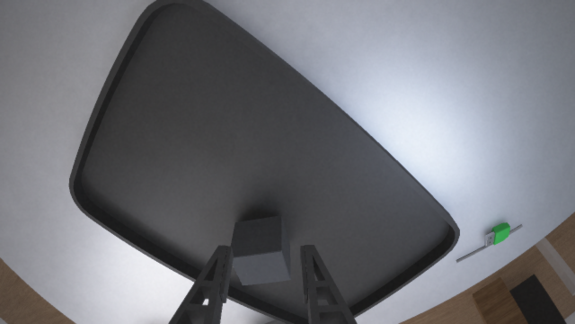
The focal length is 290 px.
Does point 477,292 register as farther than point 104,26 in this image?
Yes

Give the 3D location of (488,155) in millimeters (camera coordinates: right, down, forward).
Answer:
(148, -5, 176)

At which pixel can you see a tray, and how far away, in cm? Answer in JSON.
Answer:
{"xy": [247, 157], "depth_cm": 17.0}

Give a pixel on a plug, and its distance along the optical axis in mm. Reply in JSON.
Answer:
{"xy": [497, 234], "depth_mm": 205}

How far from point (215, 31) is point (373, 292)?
0.800 ft

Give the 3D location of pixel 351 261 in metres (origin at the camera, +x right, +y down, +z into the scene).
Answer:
(0.051, 0.079, 0.216)

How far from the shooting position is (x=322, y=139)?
166mm

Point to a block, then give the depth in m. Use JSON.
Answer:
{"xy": [261, 251], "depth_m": 0.164}

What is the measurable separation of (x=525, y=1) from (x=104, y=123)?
0.288 m

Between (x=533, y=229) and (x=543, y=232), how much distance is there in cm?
2.7

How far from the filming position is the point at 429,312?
4.789 ft

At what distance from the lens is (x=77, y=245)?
0.215m

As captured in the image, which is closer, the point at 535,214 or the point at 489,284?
the point at 535,214

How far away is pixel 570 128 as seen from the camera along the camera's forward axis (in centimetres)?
16.5

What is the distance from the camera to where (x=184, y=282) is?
23.2cm

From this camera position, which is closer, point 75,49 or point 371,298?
point 75,49

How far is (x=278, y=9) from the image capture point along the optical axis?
13.4 cm

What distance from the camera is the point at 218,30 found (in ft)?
0.443

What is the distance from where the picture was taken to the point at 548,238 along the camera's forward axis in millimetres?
1233

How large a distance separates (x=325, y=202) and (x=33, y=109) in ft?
0.743
